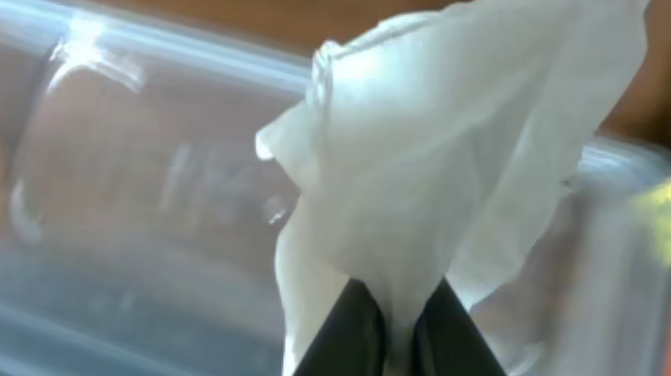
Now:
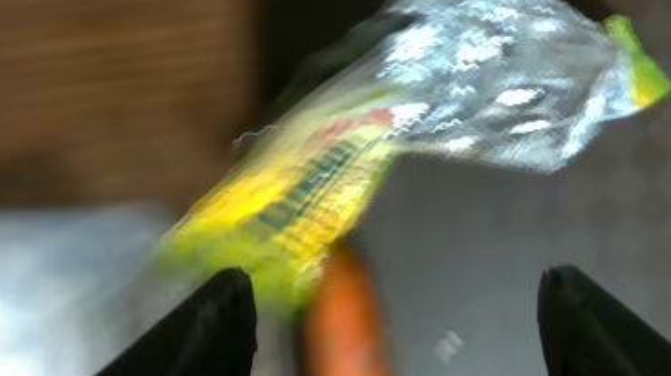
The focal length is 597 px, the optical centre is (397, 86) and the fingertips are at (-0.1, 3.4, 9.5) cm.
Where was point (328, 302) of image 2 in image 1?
out of view
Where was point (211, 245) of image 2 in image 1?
[649, 210]
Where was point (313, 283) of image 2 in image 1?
out of view
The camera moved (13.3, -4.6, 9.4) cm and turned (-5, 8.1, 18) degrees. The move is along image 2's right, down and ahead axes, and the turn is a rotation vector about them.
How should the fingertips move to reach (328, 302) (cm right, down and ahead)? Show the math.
Match in image 1: out of view, so can't triangulate
Depth by eye ≈ 18.4 cm
Right of the camera = (x − centre x) × depth ÷ focal length = (328 − 397) × 18.4 ÷ 597 = -2.1 cm
Down from the camera = (y − centre y) × depth ÷ focal length = (302 − 86) × 18.4 ÷ 597 = 6.7 cm
From the fingertips = (right, down, depth) − fingertips = (-2.1, 6.7, 18.4) − (-0.1, 3.4, 9.5) = (-2.0, 3.3, 8.9) cm
If I closed now, would that point be between the fingertips? no
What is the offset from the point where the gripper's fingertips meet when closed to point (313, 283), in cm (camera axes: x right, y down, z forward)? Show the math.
Match in image 1: out of view, so can't triangulate
Depth by eye ≈ 18.6 cm
Right of the camera = (x − centre x) × depth ÷ focal length = (313 − 397) × 18.6 ÷ 597 = -2.6 cm
Down from the camera = (y − centre y) × depth ÷ focal length = (283 − 86) × 18.6 ÷ 597 = 6.1 cm
From the fingertips = (right, down, depth) − fingertips = (-2.6, 6.1, 18.6) − (-0.1, 3.4, 9.5) = (-2.5, 2.7, 9.1) cm
If I closed now, would that point be between the fingertips? no
